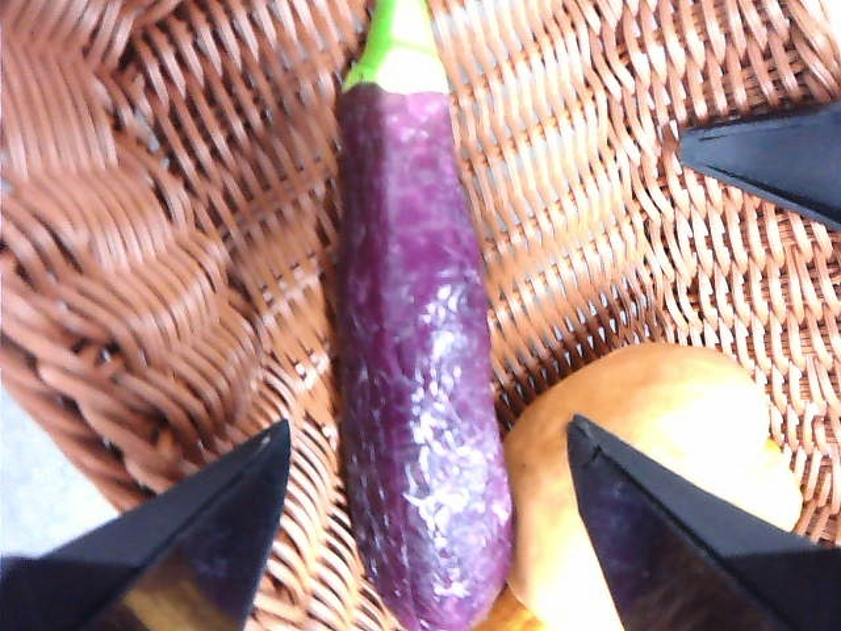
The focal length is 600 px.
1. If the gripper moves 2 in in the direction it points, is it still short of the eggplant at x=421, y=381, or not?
no
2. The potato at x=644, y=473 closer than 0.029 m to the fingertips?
no
